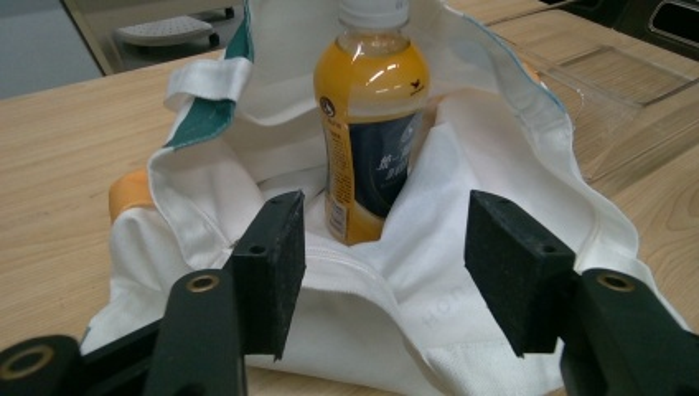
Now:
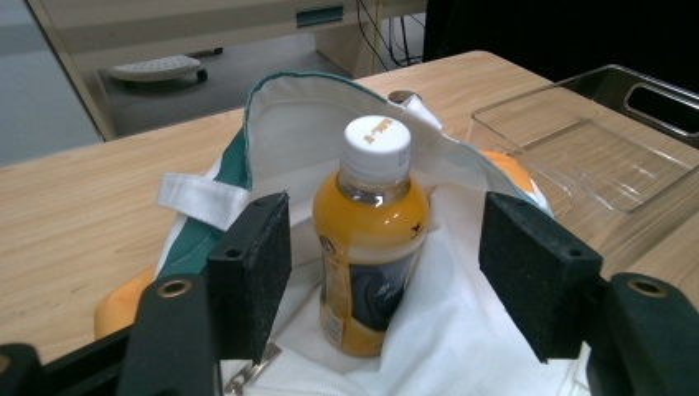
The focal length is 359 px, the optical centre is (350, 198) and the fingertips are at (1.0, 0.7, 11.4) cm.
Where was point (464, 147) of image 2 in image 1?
[467, 21]
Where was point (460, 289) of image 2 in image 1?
[464, 176]
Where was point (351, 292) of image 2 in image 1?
[353, 165]
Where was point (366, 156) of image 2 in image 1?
out of view
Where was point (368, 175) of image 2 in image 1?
[365, 19]
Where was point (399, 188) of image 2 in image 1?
[398, 42]
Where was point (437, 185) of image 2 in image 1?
[444, 95]
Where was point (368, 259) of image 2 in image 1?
[367, 117]
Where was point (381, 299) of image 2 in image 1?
[383, 177]
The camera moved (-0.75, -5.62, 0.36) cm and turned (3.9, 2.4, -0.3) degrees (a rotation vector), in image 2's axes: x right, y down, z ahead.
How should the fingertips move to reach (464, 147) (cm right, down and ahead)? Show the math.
In image 1: (467, 21)
Lens distortion: small
Corrected for the turn = (467, 21) rotated by (-3.9, -2.4, 0.3) degrees = (448, 53)
Parallax in y = 53 - 147 = -94 px
Pixels from centre = 53 - 198 = -145 px
Depth = (focal length * move down - pixels from centre * move ahead) / parallax = (359 * (-5.62) - (-145) * 0.36) / (-94) = (-2017.58 - (-52.2)) / (-94) = -1965.38 / (-94) = 20.9 cm
Right of the camera = (x - centre x) * depth / focal length = (464 - 350) * 20.9 / 359 = 6.6 cm
Down from the camera = (y - centre y) * depth / focal length = (147 - 198) * 20.9 / 359 = -3.0 cm
From the fingertips = (right, down, depth) - fingertips = (6.6, -3.0, 20.9) - (1.0, 0.7, 11.4) = (5.6, -3.7, 9.5) cm
Between the fingers? no
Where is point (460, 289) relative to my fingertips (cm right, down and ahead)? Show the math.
In image 1: (464, 176)
Lens distortion: small
Corrected for the turn = (464, 176) rotated by (-3.9, -2.4, 0.3) degrees = (448, 201)
Parallax in y = 201 - 289 = -88 px
Pixels from centre = 201 - 198 = 3 px
Depth = (focal length * move down - pixels from centre * move ahead) / parallax = (359 * (-5.62) - 3 * 0.36) / (-88) = (-2017.58 - 1.08) / (-88) = -2018.66 / (-88) = 22.9 cm
Right of the camera = (x - centre x) * depth / focal length = (460 - 350) * 22.9 / 359 = 7.0 cm
Down from the camera = (y - centre y) * depth / focal length = (289 - 198) * 22.9 / 359 = 5.8 cm
From the fingertips = (right, down, depth) - fingertips = (7.0, 5.8, 22.9) - (1.0, 0.7, 11.4) = (6.0, 5.1, 11.5) cm
Between the fingers? no
